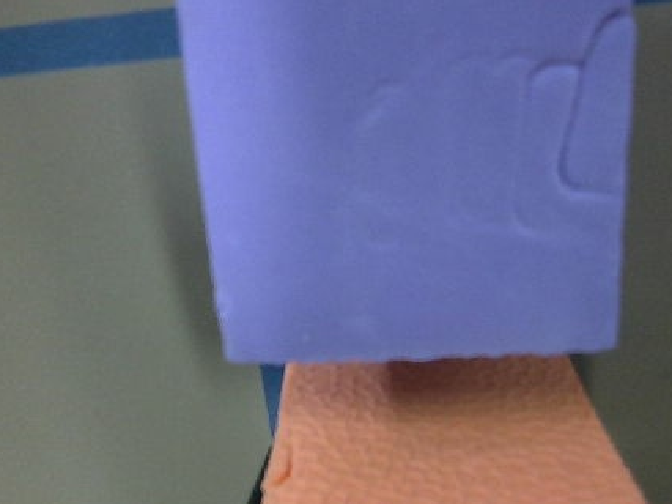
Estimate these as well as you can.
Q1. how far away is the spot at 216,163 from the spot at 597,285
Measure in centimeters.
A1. I'd say 5.5 centimeters.

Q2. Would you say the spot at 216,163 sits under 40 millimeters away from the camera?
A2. No

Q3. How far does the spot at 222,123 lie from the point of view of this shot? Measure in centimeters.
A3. That's 10.2 centimeters.

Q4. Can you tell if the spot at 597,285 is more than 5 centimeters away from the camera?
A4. Yes

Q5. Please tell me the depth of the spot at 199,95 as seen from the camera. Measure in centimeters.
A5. It's roughly 10.2 centimeters from the lens.

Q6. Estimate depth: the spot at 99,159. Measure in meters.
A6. That's 0.173 meters.

